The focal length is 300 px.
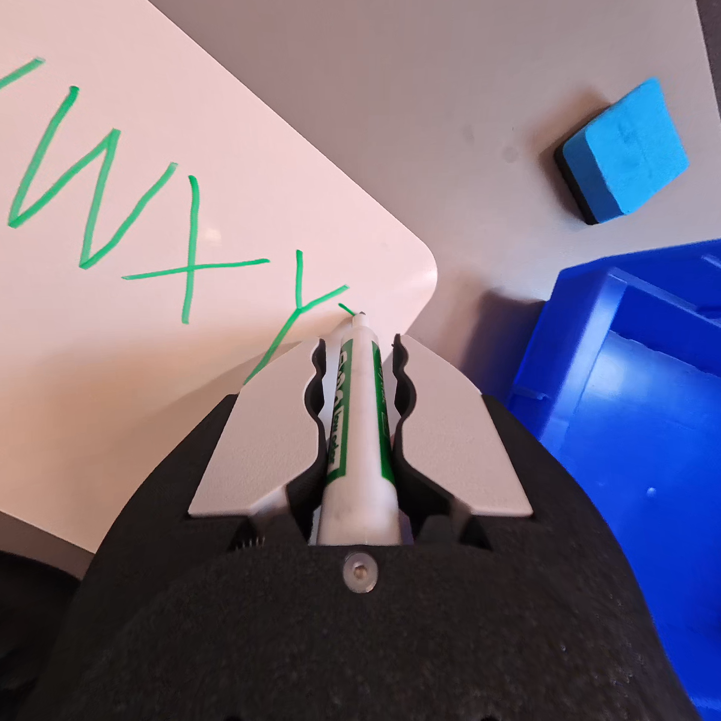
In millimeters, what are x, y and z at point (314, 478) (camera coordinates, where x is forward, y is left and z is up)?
(71, 11, -28)

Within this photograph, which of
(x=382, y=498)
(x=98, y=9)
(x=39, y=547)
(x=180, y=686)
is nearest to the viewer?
(x=180, y=686)

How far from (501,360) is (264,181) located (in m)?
0.16

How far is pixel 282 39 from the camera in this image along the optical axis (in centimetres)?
14.0

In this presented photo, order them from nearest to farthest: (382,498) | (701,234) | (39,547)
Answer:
(382,498)
(39,547)
(701,234)

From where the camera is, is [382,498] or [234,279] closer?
[382,498]

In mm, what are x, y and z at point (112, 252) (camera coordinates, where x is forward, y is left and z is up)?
(139, 114, 49)

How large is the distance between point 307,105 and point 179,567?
184mm

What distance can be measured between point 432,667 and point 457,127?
0.673ft

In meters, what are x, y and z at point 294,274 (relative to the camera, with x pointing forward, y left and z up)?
(0.154, 0.033, 0.044)

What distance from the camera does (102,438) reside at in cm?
14.9

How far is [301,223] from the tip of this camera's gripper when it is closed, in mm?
67

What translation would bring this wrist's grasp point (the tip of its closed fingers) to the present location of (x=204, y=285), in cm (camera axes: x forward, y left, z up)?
(0.3, 7.6, 2.8)

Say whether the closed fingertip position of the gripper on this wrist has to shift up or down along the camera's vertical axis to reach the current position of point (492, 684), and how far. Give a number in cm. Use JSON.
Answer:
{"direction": "down", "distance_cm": 5.0}

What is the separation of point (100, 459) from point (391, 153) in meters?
0.21

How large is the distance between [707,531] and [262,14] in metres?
0.42

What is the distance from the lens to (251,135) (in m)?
0.14

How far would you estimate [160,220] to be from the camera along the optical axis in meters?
0.14

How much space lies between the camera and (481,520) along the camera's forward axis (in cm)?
6.1

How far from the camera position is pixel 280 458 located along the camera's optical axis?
7.4cm

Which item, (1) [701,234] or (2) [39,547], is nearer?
(2) [39,547]

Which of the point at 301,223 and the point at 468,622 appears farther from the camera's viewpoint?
the point at 301,223

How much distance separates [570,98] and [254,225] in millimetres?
186

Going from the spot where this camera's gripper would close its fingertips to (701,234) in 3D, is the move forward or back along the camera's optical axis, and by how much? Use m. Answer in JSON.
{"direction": "forward", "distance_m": 0.048}

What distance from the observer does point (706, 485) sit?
0.22 meters

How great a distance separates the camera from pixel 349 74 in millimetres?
146

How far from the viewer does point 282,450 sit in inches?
2.98
